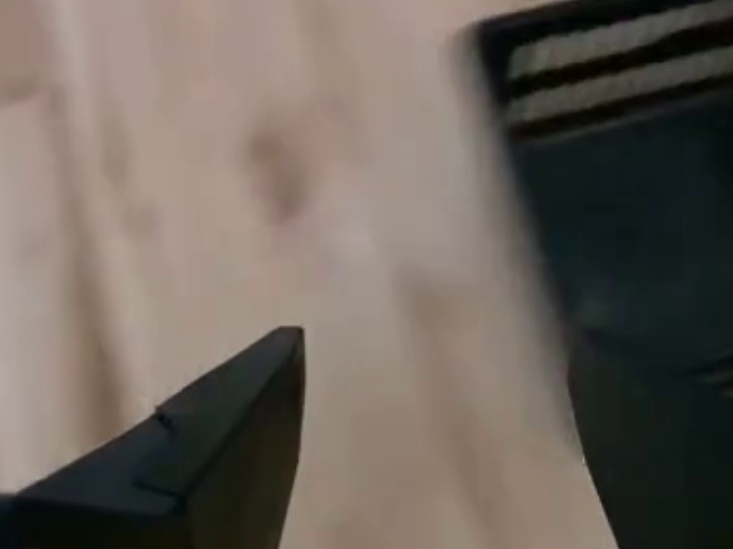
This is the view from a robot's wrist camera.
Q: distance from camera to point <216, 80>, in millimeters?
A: about 236mm
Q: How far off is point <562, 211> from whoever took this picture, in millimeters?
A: about 216mm
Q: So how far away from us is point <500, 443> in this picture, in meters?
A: about 0.204m
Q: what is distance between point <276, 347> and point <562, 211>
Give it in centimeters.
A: about 14.5cm
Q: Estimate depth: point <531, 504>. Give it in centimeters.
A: about 20.1cm
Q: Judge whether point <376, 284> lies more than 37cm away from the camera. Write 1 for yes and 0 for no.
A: 0
